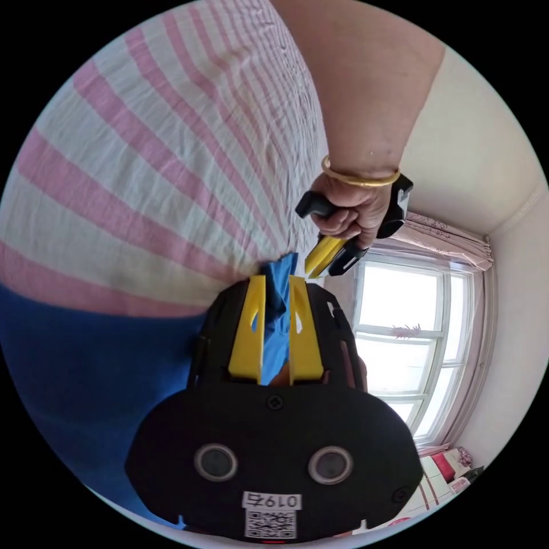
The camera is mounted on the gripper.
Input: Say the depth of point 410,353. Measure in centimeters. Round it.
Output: 203 centimeters
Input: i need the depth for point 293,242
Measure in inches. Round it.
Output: 17 inches
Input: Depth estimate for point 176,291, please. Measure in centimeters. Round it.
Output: 11 centimeters
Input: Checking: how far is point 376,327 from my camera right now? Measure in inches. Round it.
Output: 91 inches
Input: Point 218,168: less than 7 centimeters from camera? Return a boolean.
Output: false
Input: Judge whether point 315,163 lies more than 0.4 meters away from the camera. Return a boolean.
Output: true
